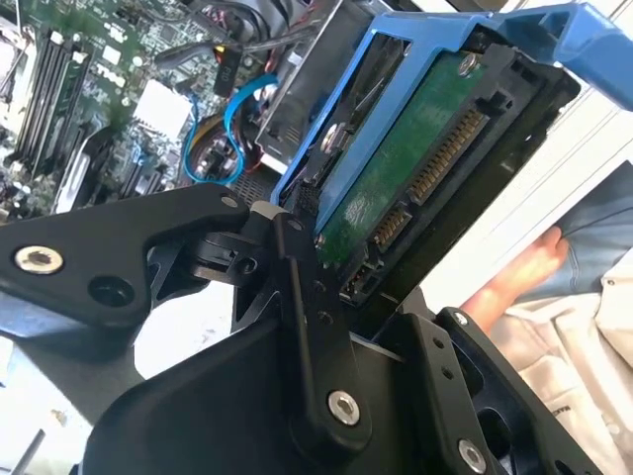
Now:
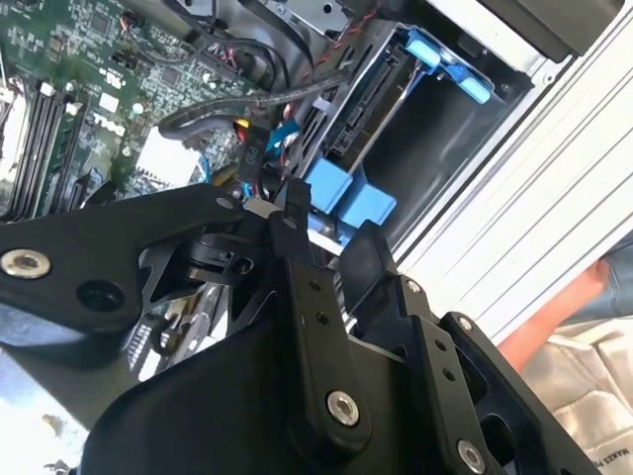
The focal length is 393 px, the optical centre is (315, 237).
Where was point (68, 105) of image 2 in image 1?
[75, 53]
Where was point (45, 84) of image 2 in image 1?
[55, 33]
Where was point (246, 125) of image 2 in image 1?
[222, 49]
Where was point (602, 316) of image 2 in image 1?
[561, 293]
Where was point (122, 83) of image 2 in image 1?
[124, 38]
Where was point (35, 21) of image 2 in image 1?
out of view
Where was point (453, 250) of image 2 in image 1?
hidden
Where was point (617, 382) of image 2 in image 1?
[568, 351]
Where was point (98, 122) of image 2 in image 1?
[101, 72]
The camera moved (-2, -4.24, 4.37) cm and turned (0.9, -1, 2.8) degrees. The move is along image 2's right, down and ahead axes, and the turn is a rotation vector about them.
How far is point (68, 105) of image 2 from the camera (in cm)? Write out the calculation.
Same point in image 1: (75, 53)
Lens distortion: small
Corrected for the turn = (75, 53) rotated by (-0.9, 1, -2.8) degrees = (78, 74)
Shift in y = 74 - 105 = -31 px
Pixels from centre = 74 - 237 = -163 px
Depth = (focal length × move down - pixels from centre × move ahead) / shift = (393 × (-4.24) - (-163) × 4.37) / (-31) = (-1666.32 - (-712.31)) / (-31) = -954.01 / (-31) = 30.8 cm
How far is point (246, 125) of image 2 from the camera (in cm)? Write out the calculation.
Same point in image 1: (222, 49)
Lens distortion: small
Corrected for the turn = (222, 49) rotated by (-0.9, 1, -2.8) degrees = (221, 62)
Shift in y = 62 - 125 = -63 px
Pixels from centre = 62 - 237 = -175 px
Depth = (focal length × move down - pixels from centre × move ahead) / shift = (393 × (-4.24) - (-175) × 4.37) / (-63) = (-1666.32 - (-764.75)) / (-63) = -901.57 / (-63) = 14.3 cm
